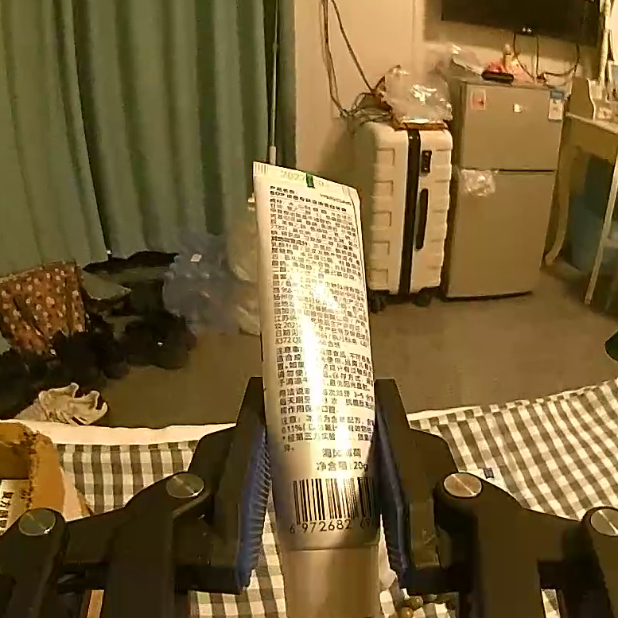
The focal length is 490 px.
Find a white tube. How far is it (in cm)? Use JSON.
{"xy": [313, 308], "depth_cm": 10.9}
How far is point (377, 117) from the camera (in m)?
1.53
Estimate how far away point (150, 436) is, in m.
0.41
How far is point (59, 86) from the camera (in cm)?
154.8
